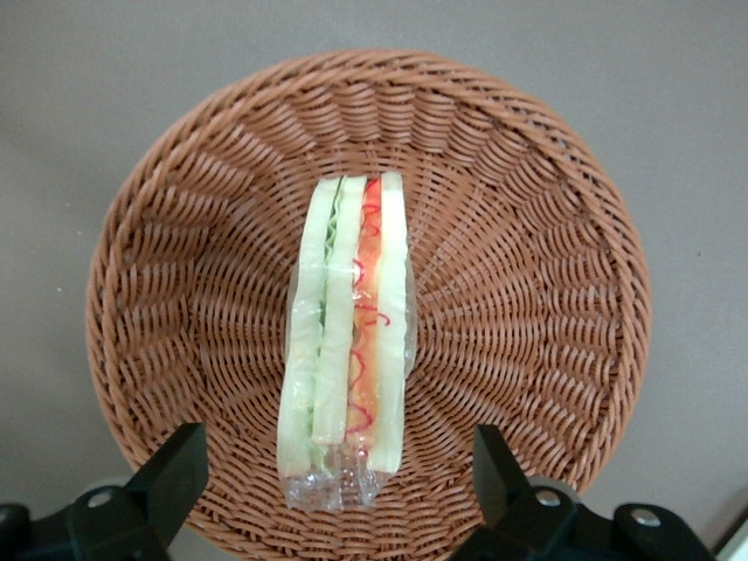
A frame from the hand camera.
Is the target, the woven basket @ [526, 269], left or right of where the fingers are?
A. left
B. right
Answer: B.
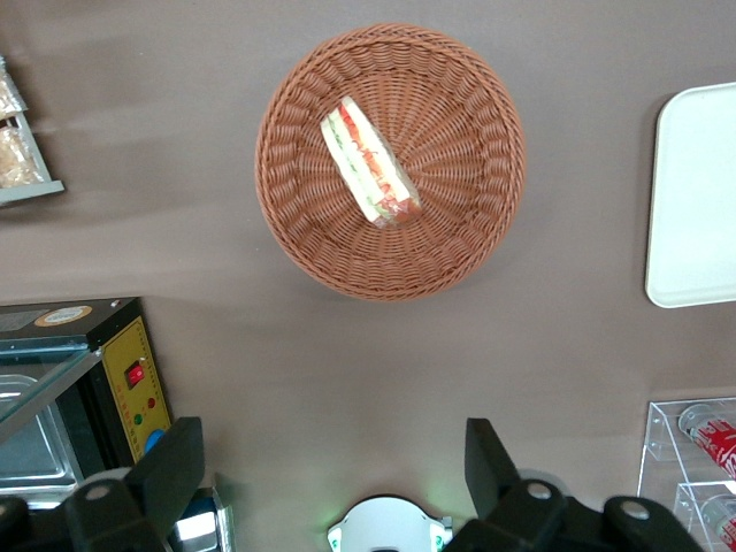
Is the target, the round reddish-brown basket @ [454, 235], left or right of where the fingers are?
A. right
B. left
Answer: A.
